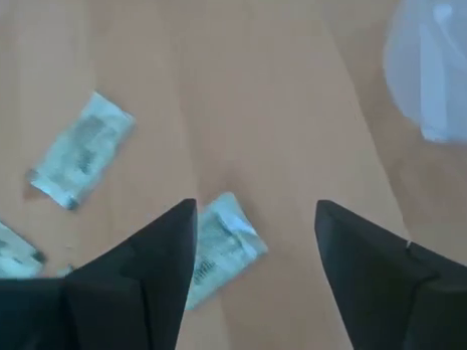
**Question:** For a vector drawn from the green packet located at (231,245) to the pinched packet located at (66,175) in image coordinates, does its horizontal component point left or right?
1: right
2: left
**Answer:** 2

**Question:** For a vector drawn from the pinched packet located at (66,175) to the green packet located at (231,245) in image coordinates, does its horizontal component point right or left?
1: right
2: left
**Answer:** 1

